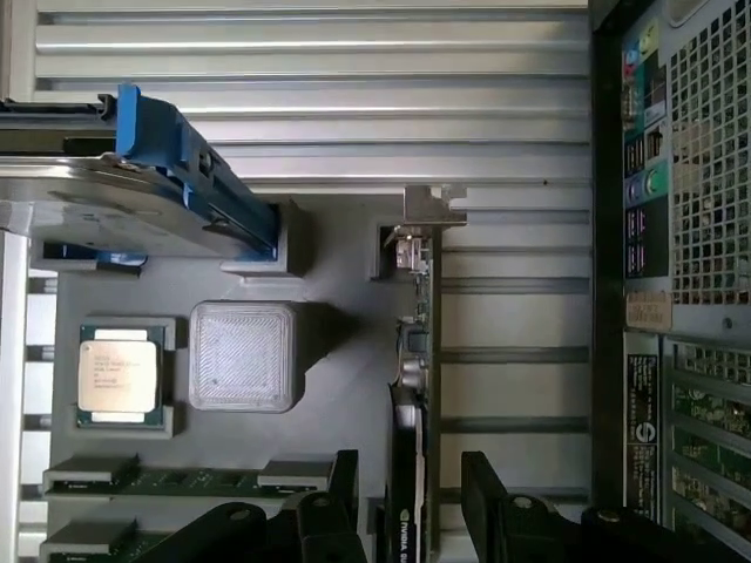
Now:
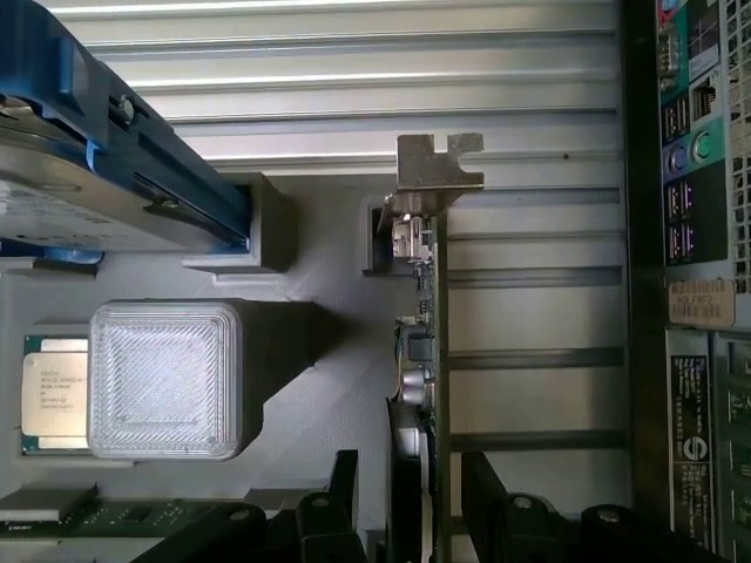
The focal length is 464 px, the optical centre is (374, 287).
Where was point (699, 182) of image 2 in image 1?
[650, 211]
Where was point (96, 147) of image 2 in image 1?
[190, 190]
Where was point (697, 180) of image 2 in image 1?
[649, 208]
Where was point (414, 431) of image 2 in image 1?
[411, 407]
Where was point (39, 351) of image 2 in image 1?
[93, 339]
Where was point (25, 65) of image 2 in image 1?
[163, 146]
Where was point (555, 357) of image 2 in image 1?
[532, 354]
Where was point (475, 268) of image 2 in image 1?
[465, 276]
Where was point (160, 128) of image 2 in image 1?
[223, 169]
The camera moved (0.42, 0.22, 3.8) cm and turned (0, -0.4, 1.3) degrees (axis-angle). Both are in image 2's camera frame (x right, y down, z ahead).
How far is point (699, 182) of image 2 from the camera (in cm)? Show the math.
Same point in image 1: (650, 211)
Lens distortion: small
With the camera's turn undone = (650, 211) rotated by (0, 0.4, -1.3) degrees = (653, 204)
Shift in x = 653 - 699 = -46 px
Pixels from centre = 653 - 374 = 279 px
Depth = (focal length · move right - pixels from centre · move ahead) / shift = (464 · 0.42 - 279 · 3.8) / (-46) = (194.88 - 1060.2) / (-46) = -865.32 / (-46) = 18.8 cm
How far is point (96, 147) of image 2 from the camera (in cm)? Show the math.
Same point in image 1: (190, 190)
Lens distortion: small
With the camera's turn undone = (190, 190) rotated by (0, 0.4, -1.3) degrees = (192, 194)
Shift in x = 192 - 96 = 96 px
Pixels from centre = 192 - 374 = -182 px
Depth = (focal length · move right - pixels from centre · move ahead) / shift = (464 · 0.42 - (-182) · 3.8) / 96 = (194.88 - (-691.6)) / 96 = 886.48 / 96 = 9.2 cm
